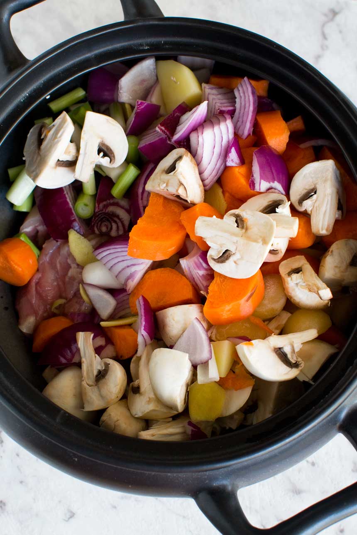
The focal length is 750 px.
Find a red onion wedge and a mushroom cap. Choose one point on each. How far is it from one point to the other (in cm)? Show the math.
Red onion wedge: at (69, 346), depth ≈ 49.4 cm
Mushroom cap: at (236, 241), depth ≈ 46.5 cm
Offset in the image plane ≈ 12.7 cm
Depth offset = 49.4 - 46.5 = 2.9 cm
Straight-line distance = √(offset in the image plane² + depth offset²) = √(12.7² + 2.9²) = 13.0 cm
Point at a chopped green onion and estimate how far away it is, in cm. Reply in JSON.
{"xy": [125, 181], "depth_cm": 51.9}
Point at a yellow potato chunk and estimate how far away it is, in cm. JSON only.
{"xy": [177, 84], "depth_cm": 51.5}
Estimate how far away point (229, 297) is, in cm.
47.1
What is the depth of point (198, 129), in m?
0.497
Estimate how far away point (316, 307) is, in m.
0.486
